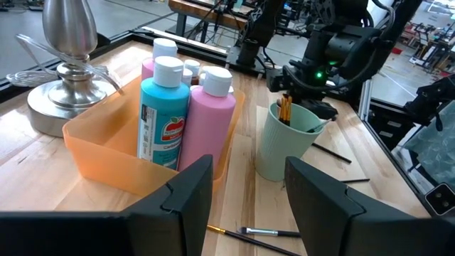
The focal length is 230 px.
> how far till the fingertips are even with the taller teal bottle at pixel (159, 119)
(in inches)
5.5 in.
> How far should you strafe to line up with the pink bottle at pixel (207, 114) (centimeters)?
Left: 3.3 cm.
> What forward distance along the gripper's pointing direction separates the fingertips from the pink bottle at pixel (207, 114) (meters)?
0.141 m.
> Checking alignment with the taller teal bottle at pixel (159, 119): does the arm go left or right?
Left.
